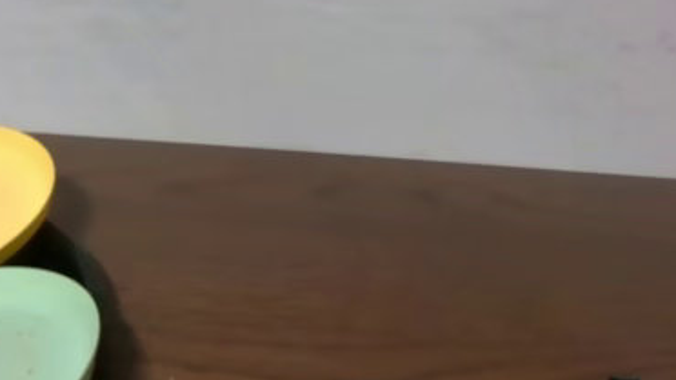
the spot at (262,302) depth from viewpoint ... 39.4 centimetres
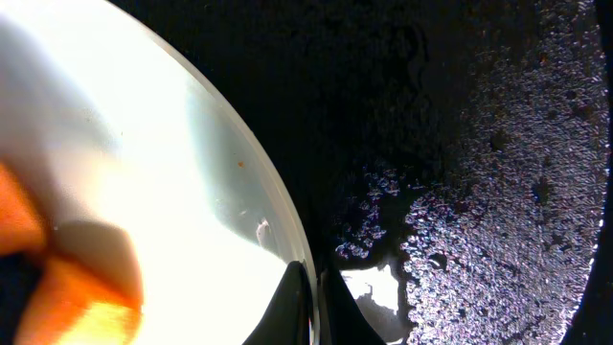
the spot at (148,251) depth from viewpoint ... 10.9 centimetres
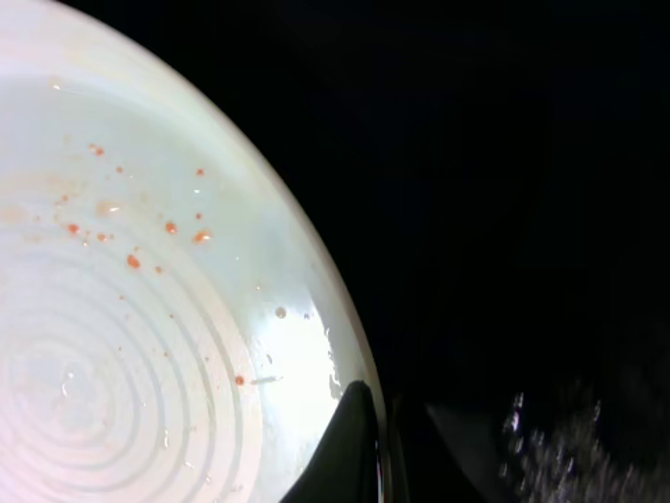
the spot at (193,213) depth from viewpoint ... 10.6 centimetres
